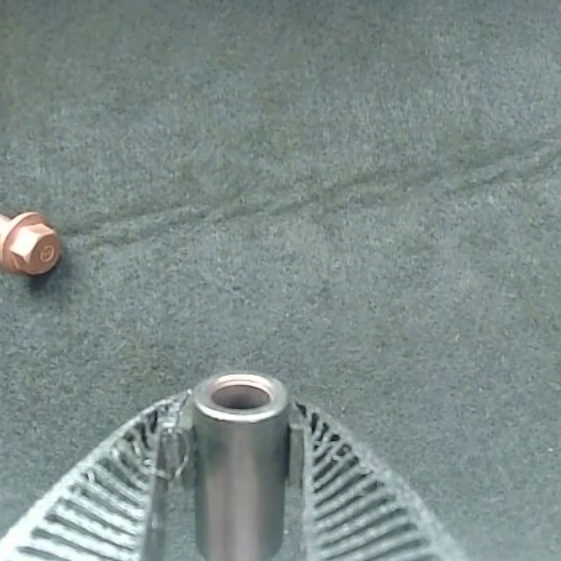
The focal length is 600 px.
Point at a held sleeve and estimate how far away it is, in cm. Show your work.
Position in the image: (241, 492)
Edges: (195, 472), (287, 472)
Apparent size = 287 - 195 = 92 px
Physical size ≈ 1.9 cm
Depth = focal length × physical size / apparent size = 600 × 1.9 / 92 = 12.4 cm
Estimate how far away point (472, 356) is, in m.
0.183
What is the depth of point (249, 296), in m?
0.195
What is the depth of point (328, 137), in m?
0.207
